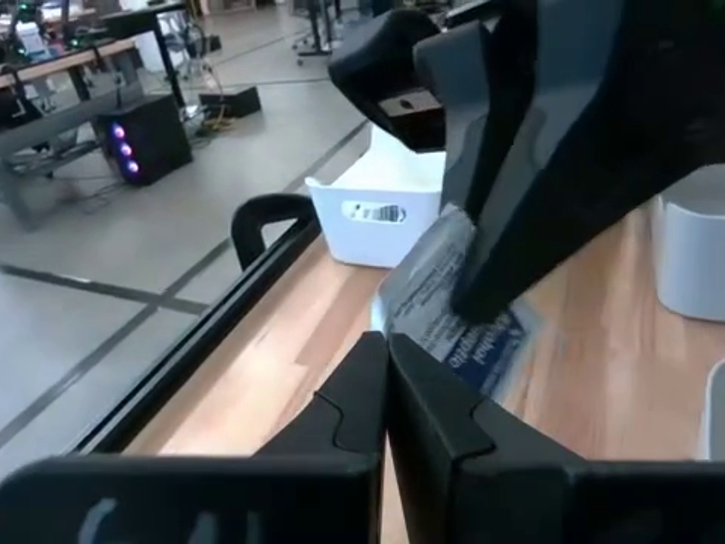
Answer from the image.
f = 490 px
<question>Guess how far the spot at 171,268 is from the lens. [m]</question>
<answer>The camera is 2.387m from the spot at 171,268.</answer>
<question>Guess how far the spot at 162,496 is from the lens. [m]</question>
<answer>The camera is 0.034m from the spot at 162,496.</answer>
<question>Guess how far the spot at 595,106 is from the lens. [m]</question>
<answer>The camera is 0.112m from the spot at 595,106.</answer>
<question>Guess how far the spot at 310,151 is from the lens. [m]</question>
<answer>The camera is 3.513m from the spot at 310,151.</answer>
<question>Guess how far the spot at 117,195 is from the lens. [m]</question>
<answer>The camera is 3.365m from the spot at 117,195.</answer>
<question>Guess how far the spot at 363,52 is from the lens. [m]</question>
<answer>The camera is 0.177m from the spot at 363,52.</answer>
